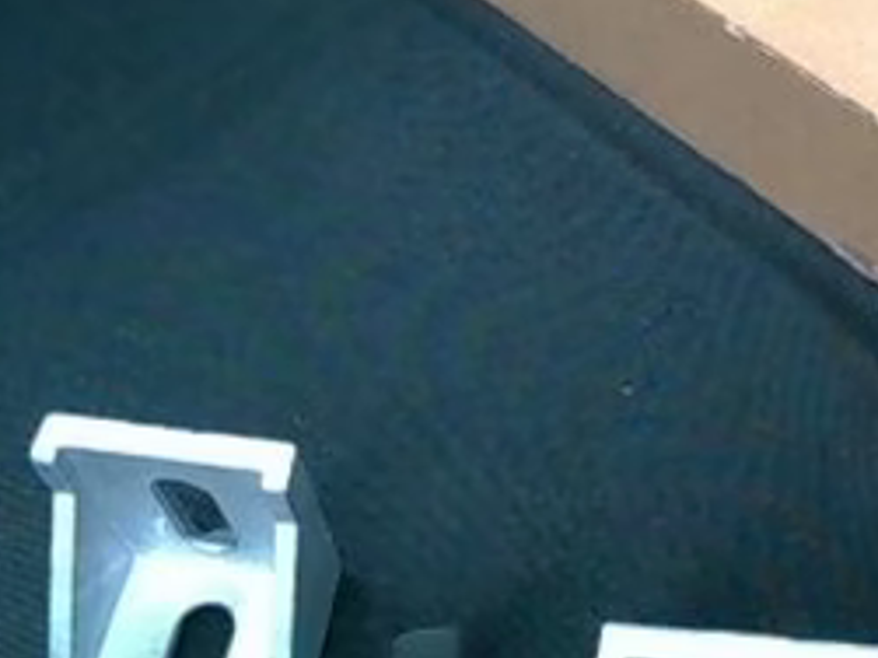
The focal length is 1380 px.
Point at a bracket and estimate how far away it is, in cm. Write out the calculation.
Location: (187, 533)
Edges: (51, 608), (321, 643)
Size in pixels = sqrt((321 - 51)^2 + (643 - 608)^2) = 272 px
True size ≈ 3.7 cm
Distance = focal length * true size / size in pixels = 1380 * 3.7 / 272 = 18.8 cm
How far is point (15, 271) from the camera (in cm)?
24.7
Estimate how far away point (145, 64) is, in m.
0.28
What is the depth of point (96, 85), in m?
0.28
